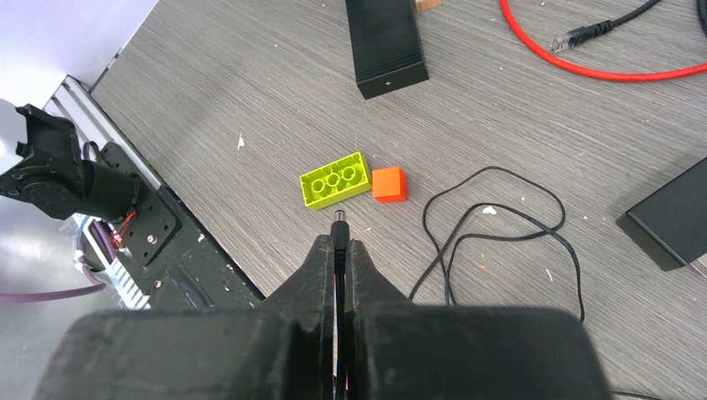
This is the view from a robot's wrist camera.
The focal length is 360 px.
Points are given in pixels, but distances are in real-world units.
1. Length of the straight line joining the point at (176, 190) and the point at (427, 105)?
31.0 centimeters
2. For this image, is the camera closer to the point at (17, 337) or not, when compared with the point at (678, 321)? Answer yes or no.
No
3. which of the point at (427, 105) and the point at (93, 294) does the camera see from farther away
The point at (93, 294)
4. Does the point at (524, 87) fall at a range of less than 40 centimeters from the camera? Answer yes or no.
Yes
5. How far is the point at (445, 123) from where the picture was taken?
32.8 centimeters
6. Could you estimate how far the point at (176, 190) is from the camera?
43.7 centimeters
